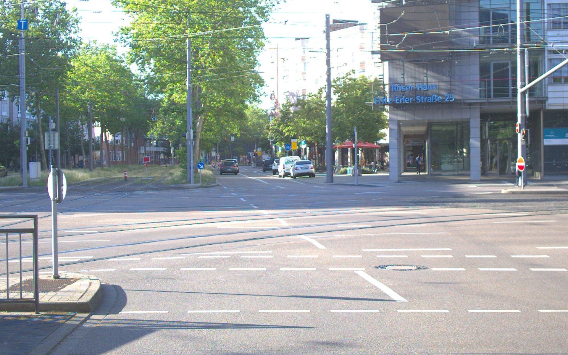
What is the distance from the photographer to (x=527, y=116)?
191 feet

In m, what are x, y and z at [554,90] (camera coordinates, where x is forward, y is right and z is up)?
(60.35, 16.24, 4.92)

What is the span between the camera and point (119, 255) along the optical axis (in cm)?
1697

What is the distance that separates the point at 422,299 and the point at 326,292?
120 cm

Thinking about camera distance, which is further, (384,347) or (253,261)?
(253,261)

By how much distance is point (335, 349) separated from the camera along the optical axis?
8216mm

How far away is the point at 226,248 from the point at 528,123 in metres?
43.1

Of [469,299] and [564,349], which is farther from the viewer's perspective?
[469,299]

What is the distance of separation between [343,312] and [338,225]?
44.7ft

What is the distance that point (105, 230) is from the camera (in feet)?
74.8

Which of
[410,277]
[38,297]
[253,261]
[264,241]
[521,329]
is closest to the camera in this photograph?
[521,329]

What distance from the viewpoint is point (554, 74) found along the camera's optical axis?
2424 inches

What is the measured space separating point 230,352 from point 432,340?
5.76 feet

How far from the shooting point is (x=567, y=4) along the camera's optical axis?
2362 inches

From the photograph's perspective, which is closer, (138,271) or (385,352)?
(385,352)

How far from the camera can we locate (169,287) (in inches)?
484

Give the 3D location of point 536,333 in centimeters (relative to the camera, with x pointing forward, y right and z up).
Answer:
(907, 228, -142)

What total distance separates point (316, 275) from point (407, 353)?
5.52 m

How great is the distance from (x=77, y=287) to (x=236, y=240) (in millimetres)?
8620

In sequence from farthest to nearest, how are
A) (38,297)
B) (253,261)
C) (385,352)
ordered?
(253,261) → (38,297) → (385,352)

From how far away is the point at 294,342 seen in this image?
8497 millimetres

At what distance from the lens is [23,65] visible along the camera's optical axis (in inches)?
2750

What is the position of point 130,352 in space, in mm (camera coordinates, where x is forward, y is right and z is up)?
(8182, -1220, -1433)
